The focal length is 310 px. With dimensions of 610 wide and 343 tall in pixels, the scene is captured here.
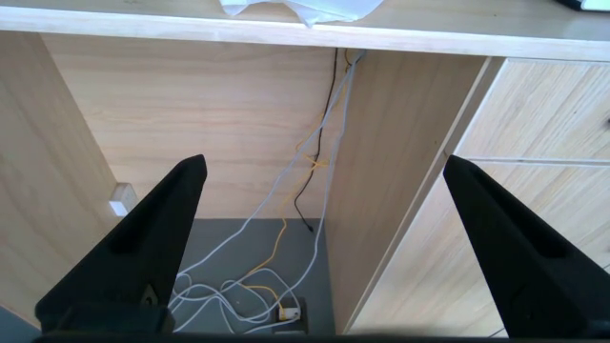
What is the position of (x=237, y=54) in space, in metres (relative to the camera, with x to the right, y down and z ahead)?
(-0.148, -0.279, 0.708)

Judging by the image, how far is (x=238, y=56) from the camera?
71.2cm

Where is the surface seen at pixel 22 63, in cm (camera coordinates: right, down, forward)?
(-55.5, -22.7, 61.8)

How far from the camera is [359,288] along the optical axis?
2.260 ft

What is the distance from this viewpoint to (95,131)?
2.788 ft

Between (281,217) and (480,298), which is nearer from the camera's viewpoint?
(480,298)

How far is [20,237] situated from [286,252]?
0.690 m

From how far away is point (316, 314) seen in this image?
96.8cm

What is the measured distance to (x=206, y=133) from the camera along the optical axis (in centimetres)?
86.9

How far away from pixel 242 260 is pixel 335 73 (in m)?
0.666

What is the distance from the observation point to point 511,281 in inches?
3.46

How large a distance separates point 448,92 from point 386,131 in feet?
0.604

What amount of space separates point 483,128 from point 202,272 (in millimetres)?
921

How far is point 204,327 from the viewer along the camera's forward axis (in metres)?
0.935

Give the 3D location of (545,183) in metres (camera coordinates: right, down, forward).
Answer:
(0.366, 0.008, 0.470)

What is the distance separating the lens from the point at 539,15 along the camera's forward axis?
0.980 ft

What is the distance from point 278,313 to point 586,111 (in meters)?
0.874

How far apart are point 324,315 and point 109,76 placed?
0.875 m

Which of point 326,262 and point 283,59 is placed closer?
point 283,59

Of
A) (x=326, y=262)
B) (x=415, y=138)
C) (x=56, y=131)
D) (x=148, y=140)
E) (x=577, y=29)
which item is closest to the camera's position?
(x=577, y=29)

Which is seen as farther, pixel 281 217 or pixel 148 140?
pixel 281 217

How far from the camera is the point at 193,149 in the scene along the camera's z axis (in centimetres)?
91.6

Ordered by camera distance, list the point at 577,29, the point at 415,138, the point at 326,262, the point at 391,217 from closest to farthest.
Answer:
the point at 577,29
the point at 415,138
the point at 391,217
the point at 326,262
